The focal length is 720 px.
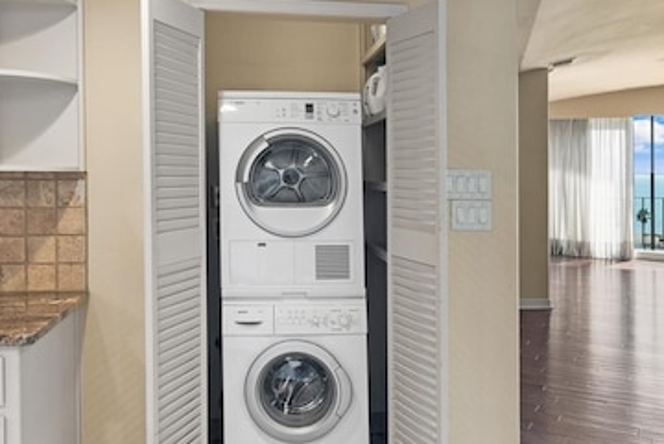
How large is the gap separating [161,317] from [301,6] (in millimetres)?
1362

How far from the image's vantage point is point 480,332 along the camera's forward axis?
3024 millimetres

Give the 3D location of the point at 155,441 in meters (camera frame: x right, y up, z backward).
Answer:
(-0.61, -0.76, -2.43)

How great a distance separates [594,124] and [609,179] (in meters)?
1.00

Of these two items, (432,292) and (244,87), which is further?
(244,87)

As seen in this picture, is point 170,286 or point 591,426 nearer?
point 170,286

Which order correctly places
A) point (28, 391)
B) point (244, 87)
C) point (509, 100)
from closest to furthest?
point (28, 391) < point (509, 100) < point (244, 87)

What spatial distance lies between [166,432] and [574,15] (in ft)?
16.8

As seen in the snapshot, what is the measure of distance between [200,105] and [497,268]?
1.39m

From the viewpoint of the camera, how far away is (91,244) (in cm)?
279

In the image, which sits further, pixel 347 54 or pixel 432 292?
pixel 347 54

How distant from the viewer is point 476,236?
3024 millimetres

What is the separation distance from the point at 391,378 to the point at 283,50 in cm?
196

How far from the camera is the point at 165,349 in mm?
2528

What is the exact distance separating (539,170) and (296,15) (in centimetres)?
568

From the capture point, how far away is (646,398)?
450cm

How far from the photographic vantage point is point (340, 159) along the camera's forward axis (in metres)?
3.13

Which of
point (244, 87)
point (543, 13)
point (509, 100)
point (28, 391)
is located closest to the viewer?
point (28, 391)

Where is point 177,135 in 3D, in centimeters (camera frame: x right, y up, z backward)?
(-56, 31, -263)

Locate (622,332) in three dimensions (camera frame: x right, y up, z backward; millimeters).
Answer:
(2627, -1007, -6521)

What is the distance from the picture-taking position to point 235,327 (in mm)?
3032

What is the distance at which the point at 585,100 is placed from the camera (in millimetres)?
11686

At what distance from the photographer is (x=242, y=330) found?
3.03 meters
